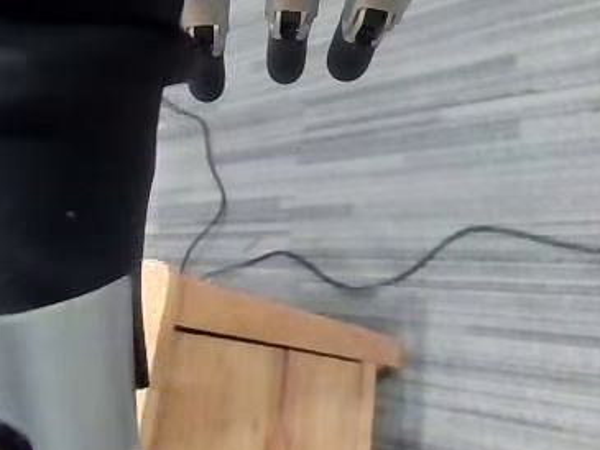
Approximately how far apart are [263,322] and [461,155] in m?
0.429

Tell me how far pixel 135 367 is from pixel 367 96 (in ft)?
2.640

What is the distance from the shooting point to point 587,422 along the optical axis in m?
0.578

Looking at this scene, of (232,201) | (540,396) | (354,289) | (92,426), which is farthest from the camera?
(232,201)

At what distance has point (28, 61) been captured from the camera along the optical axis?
0.040 meters

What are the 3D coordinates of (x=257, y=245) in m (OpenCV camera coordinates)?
(-0.075, 0.035, 0.856)

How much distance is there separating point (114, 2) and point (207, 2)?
89 millimetres

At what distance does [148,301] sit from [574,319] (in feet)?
1.614

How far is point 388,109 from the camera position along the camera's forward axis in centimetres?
79.7

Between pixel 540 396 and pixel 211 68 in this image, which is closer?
pixel 211 68

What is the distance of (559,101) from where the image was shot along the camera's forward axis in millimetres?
677

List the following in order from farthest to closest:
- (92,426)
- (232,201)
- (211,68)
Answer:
1. (232,201)
2. (211,68)
3. (92,426)

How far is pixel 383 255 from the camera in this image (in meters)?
0.733

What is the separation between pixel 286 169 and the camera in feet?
2.846

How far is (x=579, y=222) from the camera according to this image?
63.1cm

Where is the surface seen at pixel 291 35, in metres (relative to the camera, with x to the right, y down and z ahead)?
(-0.003, -0.059, 0.153)

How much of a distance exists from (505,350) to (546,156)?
0.794ft

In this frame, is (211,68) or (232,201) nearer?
(211,68)

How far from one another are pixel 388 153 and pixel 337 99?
14.8 centimetres

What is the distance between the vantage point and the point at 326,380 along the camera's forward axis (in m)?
0.510

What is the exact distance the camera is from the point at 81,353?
5.2 centimetres

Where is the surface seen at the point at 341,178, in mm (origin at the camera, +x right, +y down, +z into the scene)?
(63, -75, 806)
